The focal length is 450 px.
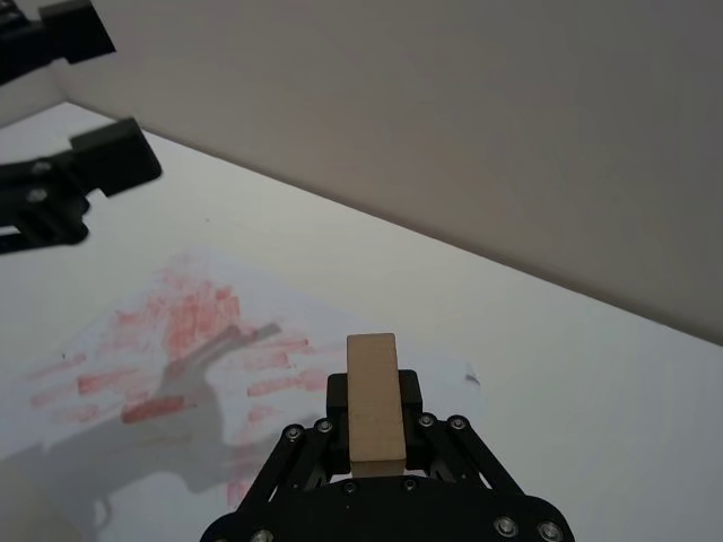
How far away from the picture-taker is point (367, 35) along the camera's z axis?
0.32 meters

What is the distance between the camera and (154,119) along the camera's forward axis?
1.794 ft

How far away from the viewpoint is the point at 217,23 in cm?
39.2

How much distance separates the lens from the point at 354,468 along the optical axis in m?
0.14

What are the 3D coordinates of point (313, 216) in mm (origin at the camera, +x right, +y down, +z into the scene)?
(-44, -53, 429)

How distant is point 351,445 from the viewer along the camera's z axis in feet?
0.46

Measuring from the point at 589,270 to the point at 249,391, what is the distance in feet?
0.86

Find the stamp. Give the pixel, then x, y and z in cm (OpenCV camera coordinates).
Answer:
(373, 400), at (0.4, 4.3, 14.7)

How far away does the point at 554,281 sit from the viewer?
1.173ft

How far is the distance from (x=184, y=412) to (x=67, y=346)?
0.411 feet

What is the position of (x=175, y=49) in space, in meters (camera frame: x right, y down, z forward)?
(-0.186, -0.225, 0.446)

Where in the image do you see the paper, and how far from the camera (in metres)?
[171,351], 0.334 metres

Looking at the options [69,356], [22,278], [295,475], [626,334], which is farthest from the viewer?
[22,278]

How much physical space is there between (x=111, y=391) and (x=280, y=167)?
0.877 feet

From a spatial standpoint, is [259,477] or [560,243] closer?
[259,477]

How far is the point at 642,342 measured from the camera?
0.30 metres

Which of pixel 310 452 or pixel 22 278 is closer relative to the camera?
pixel 310 452

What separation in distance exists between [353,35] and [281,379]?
0.25 metres

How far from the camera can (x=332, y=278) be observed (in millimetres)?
375
